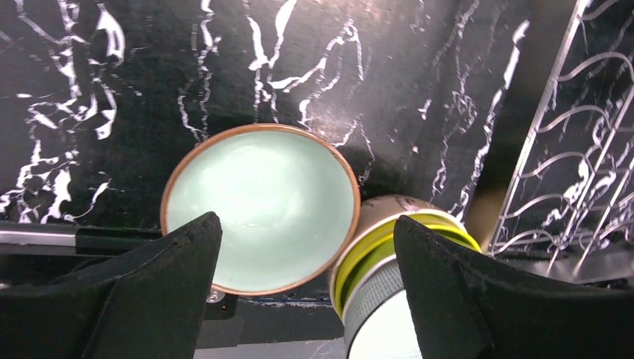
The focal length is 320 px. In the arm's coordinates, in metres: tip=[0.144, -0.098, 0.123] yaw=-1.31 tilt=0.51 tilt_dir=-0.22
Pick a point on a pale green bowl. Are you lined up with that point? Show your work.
Pale green bowl: at (265, 175)
Going straight down, the gripper lands at: (274, 154)
Gap right in the picture ~ -0.007 m
Gap up in the picture ~ -0.018 m
Picture right, in the arm's axes = (cos(yaw), sin(yaw)) = (cos(-1.31), sin(-1.31)) = (0.258, -0.966)
Picture up, in the arm's axes = (-sin(yaw), cos(yaw)) = (0.966, 0.258)
Move = gap right * picture right + gap up * picture up = -0.007 * (0.258, -0.966) + (-0.018) * (0.966, 0.258) = (-0.019, 0.002) m
New position = tip + move = (0.144, -0.098) + (-0.019, 0.002) = (0.125, -0.096) m
Distance to move = sqrt((-0.019)**2 + 0.002**2) = 0.019 m
Lined up (within 0.02 m)? 0.019 < 0.02, so yes
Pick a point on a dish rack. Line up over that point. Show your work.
Dish rack: at (564, 227)
Going straight down, the gripper lands at: (274, 154)
Gap right in the picture ~ 0.340 m
Gap up in the picture ~ -0.126 m
Picture right, in the arm's axes = (cos(yaw), sin(yaw)) = (cos(-1.31), sin(-1.31)) = (0.258, -0.966)
Picture up, in the arm's axes = (-sin(yaw), cos(yaw)) = (0.966, 0.258)
Move = gap right * picture right + gap up * picture up = 0.340 * (0.258, -0.966) + (-0.126) * (0.966, 0.258) = (-0.034, -0.361) m
New position = tip + move = (0.144, -0.098) + (-0.034, -0.361) = (0.110, -0.459) m
Distance to move = sqrt((-0.034)**2 + (-0.361)**2) = 0.363 m
Lined up to begin with (within 0.02 m)? 0.363 >= 0.02, so no
